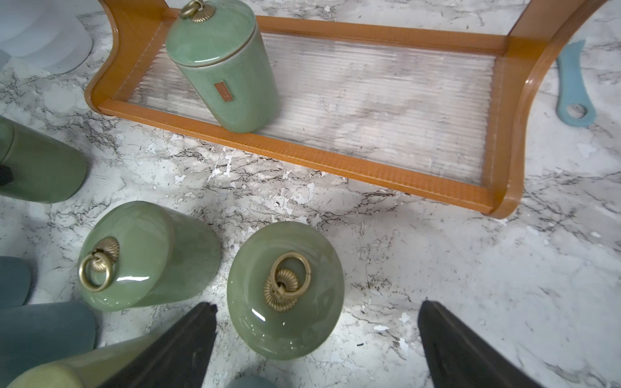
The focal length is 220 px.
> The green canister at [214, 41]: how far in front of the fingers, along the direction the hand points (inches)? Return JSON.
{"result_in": 5.4}
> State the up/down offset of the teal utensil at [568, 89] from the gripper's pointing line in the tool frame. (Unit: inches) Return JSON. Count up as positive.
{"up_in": 3.0}
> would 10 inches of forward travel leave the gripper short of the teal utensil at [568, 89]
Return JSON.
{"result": false}
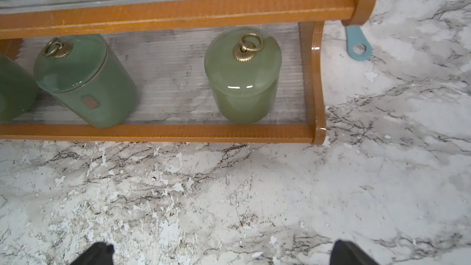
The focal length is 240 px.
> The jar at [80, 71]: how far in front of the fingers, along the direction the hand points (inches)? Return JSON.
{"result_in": 6.7}
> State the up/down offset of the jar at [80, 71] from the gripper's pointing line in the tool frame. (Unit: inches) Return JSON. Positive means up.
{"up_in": 1.0}
